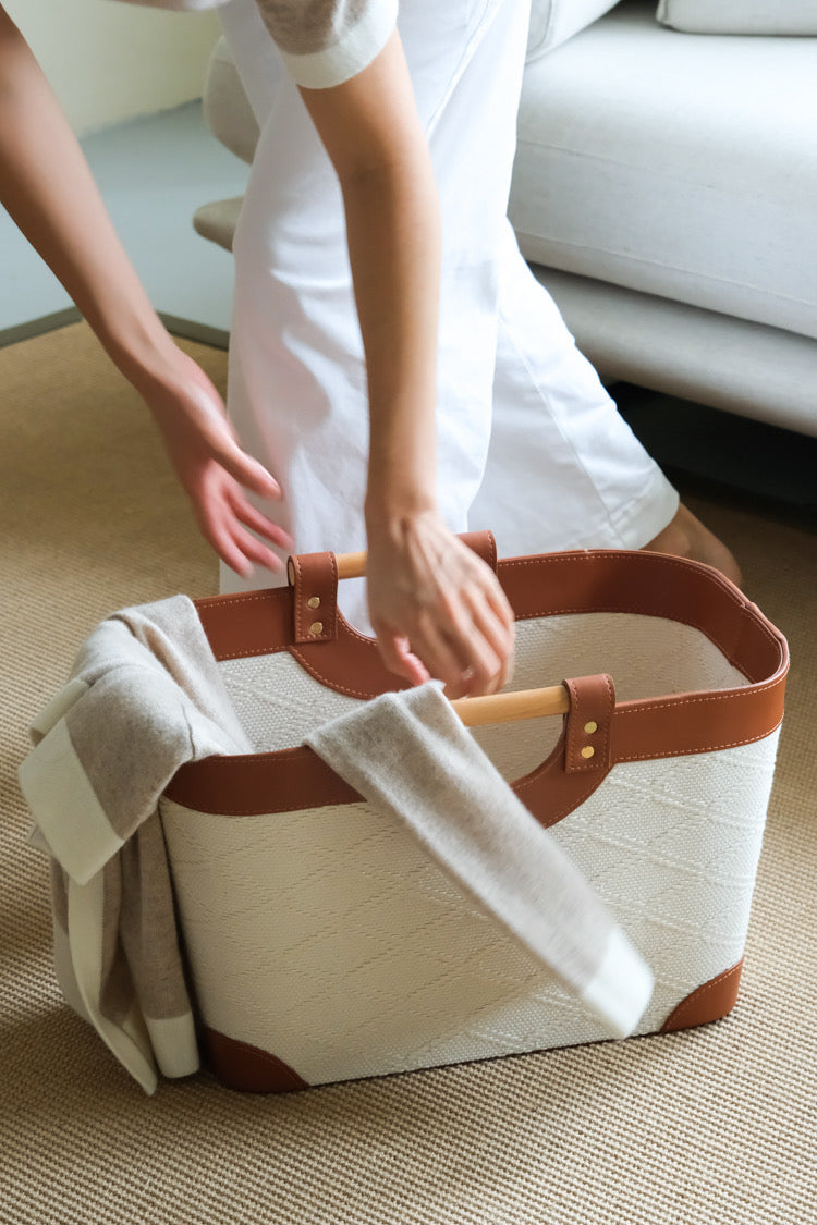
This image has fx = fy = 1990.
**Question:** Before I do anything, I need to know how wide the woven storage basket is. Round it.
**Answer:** 0.4 metres

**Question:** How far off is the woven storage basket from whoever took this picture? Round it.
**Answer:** 1.3 metres

